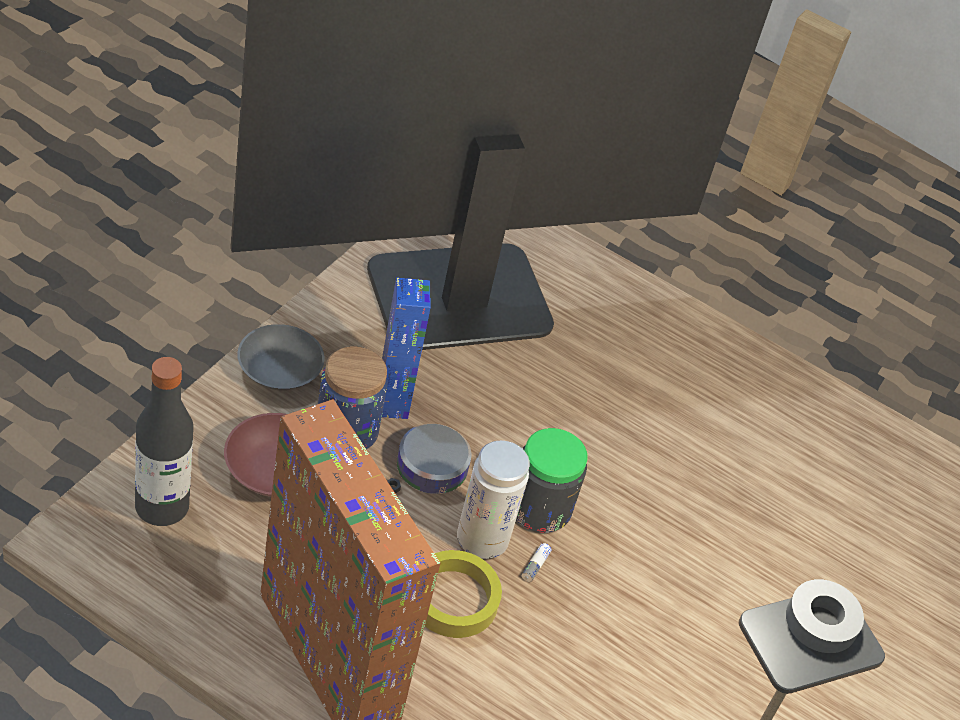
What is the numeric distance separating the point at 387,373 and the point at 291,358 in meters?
0.156

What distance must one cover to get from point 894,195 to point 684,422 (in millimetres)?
1967

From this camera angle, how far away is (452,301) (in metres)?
2.092

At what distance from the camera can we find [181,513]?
1.820 meters

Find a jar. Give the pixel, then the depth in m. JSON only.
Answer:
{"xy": [356, 389], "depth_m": 1.849}

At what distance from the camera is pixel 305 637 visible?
1.686 meters

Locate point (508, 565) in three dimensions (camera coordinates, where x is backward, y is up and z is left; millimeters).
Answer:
(-1860, -234, -32)

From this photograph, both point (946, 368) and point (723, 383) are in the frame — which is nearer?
point (723, 383)

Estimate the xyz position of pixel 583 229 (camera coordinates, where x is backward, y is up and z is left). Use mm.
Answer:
(-3569, 285, -226)

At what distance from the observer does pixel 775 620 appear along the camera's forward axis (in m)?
1.487

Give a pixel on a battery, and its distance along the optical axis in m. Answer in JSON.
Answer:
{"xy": [536, 562], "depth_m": 1.852}

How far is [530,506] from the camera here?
1.865 meters

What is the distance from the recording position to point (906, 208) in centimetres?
380.2

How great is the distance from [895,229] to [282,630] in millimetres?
2384

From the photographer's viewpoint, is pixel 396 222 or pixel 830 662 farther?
pixel 396 222

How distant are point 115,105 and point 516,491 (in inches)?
83.67

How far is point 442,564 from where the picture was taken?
182.6cm

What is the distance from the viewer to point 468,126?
1909 millimetres

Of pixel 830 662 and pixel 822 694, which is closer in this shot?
pixel 830 662
